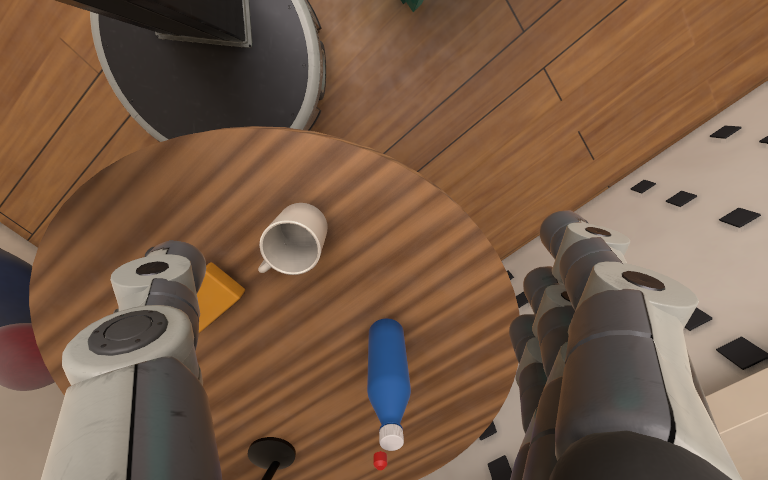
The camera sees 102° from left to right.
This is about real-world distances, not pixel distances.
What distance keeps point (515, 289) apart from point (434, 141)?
2.171ft

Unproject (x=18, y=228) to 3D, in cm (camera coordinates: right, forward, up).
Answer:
(-151.5, 129.9, 4.8)

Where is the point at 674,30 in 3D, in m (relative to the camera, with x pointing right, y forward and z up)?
(0.998, 1.076, 0.719)

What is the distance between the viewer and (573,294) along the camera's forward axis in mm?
100

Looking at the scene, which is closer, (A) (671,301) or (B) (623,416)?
(B) (623,416)

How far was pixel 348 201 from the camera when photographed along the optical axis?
1.656 feet

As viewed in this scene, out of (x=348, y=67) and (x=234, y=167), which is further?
(x=348, y=67)

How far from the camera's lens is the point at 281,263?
18.25 inches

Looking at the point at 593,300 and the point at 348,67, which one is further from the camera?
the point at 348,67

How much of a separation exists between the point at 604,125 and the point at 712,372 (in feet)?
2.956

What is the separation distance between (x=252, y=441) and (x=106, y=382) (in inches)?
32.79

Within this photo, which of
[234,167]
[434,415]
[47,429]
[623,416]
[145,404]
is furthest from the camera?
[47,429]

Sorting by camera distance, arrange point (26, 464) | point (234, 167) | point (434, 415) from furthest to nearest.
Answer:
point (26, 464), point (434, 415), point (234, 167)

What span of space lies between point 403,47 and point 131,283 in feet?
3.890

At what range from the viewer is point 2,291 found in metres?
0.843

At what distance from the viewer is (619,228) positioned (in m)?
1.116

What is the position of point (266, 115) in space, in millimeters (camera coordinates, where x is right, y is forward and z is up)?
(-341, 909, 361)

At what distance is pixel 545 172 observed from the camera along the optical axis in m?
1.265

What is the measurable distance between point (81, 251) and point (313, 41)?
2.334 ft

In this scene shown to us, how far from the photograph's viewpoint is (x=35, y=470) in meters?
0.961

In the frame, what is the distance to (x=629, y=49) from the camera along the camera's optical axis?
1.096 metres

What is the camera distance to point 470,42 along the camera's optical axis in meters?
1.074

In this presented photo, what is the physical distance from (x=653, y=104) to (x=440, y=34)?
84.5 cm
